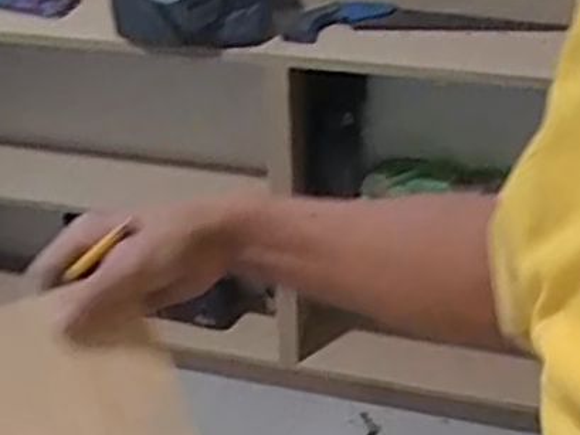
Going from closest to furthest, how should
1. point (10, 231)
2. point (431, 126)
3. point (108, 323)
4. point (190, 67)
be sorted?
point (108, 323) < point (190, 67) < point (431, 126) < point (10, 231)

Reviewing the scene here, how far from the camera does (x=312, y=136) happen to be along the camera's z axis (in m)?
1.332

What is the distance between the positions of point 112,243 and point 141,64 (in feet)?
2.667

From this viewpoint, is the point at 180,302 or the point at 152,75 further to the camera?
the point at 152,75

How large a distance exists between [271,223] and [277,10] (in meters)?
0.742

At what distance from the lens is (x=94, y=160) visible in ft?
5.133

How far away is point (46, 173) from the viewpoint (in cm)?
154.3

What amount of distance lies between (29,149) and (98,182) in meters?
0.142

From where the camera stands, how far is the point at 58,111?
146.4cm

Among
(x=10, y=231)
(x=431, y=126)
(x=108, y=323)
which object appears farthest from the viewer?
(x=10, y=231)

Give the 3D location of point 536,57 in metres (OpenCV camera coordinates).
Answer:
(0.349, -0.227, 1.247)

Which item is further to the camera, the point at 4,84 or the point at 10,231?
the point at 10,231

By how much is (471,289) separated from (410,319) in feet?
0.140

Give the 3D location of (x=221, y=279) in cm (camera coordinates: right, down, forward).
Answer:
(-4.3, 3.9, 53.3)

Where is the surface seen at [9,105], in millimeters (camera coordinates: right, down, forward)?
(-498, -199, 1499)

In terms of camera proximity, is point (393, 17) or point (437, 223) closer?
point (437, 223)

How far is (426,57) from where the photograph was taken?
48.79 inches

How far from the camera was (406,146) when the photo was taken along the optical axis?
1.417 meters

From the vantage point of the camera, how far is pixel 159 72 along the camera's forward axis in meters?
1.280

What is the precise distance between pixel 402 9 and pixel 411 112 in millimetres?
185

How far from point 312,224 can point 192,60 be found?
73.1 cm

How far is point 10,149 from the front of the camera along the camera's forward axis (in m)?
1.561

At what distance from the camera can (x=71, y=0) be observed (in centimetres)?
133.4
